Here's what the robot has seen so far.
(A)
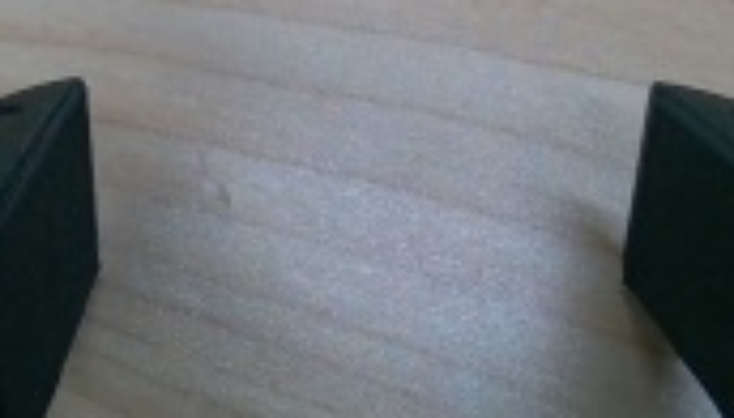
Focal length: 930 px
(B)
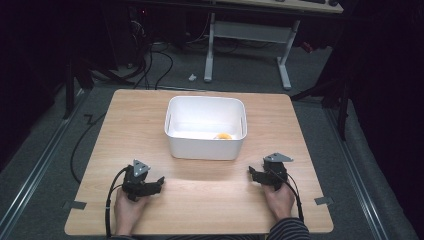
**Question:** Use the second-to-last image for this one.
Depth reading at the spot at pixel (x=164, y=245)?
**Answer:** ~10.6 cm

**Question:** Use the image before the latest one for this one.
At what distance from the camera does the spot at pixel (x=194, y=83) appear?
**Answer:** ~11.5 cm

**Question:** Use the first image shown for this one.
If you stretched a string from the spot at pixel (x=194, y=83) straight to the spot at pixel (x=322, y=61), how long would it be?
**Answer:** ~1.7 cm

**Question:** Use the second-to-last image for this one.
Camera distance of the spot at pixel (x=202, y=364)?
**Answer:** ~10.1 cm

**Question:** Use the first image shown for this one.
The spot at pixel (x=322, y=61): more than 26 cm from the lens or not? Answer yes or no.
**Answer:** no

